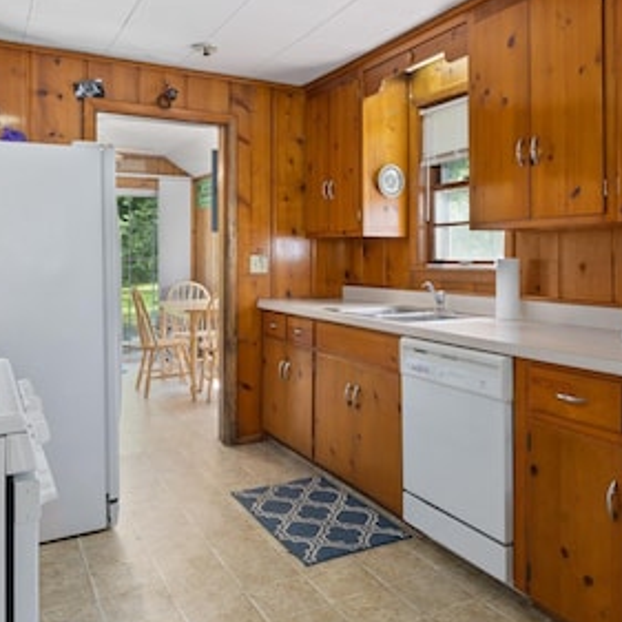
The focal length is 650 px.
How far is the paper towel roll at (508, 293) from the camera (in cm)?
294.3
